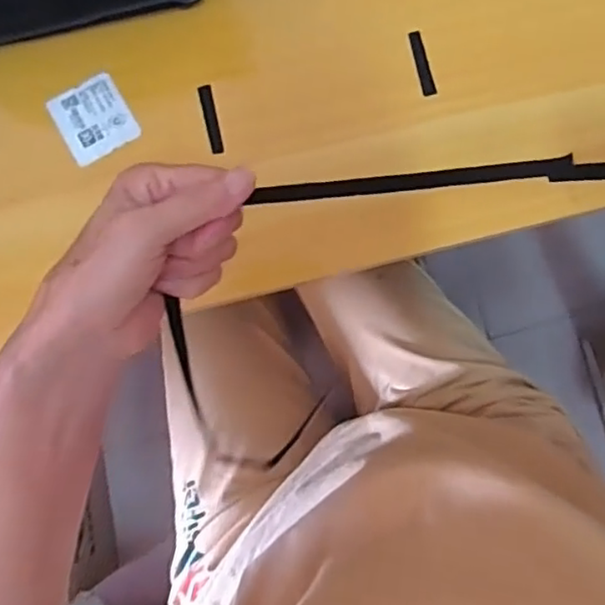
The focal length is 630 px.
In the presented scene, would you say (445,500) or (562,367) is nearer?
(445,500)

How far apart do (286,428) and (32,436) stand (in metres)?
0.282

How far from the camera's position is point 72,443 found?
32.2 centimetres

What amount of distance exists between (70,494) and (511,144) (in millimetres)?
344

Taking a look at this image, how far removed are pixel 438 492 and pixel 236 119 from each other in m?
0.305

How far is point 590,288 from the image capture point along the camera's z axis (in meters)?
0.901

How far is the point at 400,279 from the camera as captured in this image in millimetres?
532

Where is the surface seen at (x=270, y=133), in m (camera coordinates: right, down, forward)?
(-0.023, -0.131, 0.476)

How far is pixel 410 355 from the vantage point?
50.8 centimetres

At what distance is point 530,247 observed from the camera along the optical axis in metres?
0.891

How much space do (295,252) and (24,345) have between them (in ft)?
0.732

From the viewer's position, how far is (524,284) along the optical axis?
89.8 cm

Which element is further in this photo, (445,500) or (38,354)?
(445,500)

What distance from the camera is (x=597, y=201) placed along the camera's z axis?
1.384 feet

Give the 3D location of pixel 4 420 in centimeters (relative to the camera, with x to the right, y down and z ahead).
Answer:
(-11.9, 4.5, 29.7)

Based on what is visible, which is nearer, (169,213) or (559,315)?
(169,213)

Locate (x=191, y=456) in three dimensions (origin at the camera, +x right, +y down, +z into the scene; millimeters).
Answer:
(-81, 116, 544)

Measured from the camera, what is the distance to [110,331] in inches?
11.82

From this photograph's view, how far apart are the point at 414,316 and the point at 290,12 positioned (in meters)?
0.280

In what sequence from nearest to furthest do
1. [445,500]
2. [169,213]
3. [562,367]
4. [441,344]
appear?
[169,213]
[445,500]
[441,344]
[562,367]

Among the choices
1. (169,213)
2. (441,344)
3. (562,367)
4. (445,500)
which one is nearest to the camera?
(169,213)

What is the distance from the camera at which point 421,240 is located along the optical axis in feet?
1.517

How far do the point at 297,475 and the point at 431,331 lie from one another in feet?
0.483
